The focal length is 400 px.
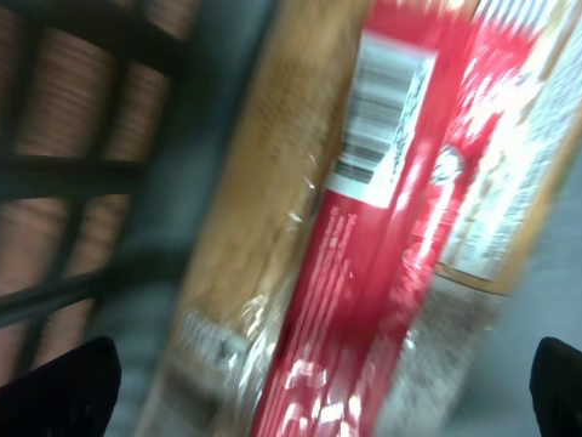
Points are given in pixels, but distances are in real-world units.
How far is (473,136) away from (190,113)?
3.42 inches

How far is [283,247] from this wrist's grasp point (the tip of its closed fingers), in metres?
0.03

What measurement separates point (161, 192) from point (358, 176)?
0.07m

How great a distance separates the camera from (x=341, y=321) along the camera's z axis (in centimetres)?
9.4

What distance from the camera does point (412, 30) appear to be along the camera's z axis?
0.08 m

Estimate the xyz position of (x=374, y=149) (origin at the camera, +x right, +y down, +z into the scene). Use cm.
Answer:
(1.8, -1.5, 8.6)

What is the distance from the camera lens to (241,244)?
105 mm

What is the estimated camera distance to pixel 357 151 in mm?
87

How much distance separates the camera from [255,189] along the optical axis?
0.339 feet

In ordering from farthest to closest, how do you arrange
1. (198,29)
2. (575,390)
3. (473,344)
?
1. (198,29)
2. (473,344)
3. (575,390)

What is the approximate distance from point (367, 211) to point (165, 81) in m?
0.08

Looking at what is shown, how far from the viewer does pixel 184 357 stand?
11.6cm

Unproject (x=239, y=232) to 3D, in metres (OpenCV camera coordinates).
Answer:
(-0.013, 0.004, 0.106)

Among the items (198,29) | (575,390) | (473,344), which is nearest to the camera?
(575,390)

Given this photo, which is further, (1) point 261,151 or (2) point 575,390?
(1) point 261,151

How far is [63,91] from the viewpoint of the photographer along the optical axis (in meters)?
0.11

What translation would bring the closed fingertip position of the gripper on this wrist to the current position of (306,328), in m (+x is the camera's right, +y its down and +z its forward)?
(-0.002, -0.007, 0.001)

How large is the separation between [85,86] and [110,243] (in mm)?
50

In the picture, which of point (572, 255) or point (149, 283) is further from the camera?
point (149, 283)

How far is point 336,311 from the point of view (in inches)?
3.68

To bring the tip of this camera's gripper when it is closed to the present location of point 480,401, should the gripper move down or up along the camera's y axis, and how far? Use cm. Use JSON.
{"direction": "down", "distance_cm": 3.0}

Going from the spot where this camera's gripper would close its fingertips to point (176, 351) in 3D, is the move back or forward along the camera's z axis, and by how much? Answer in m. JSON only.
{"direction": "forward", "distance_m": 0.022}

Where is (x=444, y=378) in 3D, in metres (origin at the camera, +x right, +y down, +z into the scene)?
(0.041, 0.043, 0.102)

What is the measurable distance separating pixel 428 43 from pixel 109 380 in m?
0.10

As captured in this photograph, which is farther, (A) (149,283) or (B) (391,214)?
(A) (149,283)

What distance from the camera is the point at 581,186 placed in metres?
0.12
